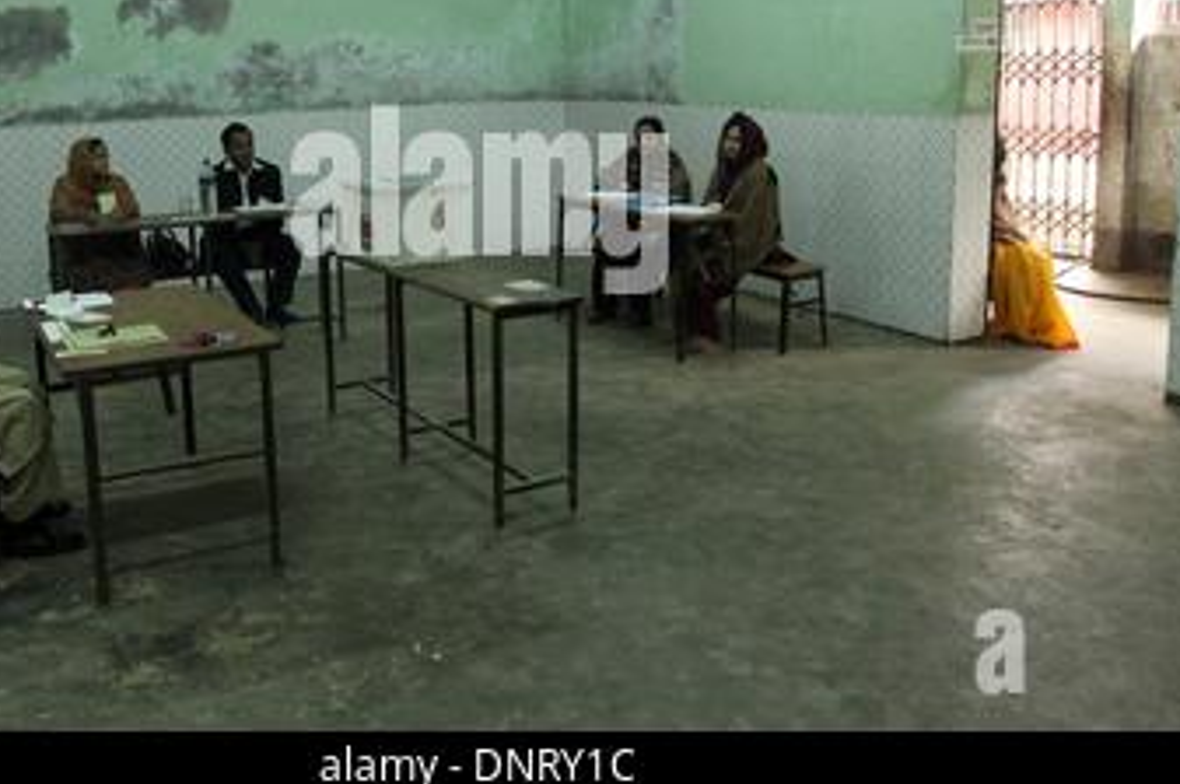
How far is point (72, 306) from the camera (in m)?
4.000
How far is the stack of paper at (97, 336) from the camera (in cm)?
354.9
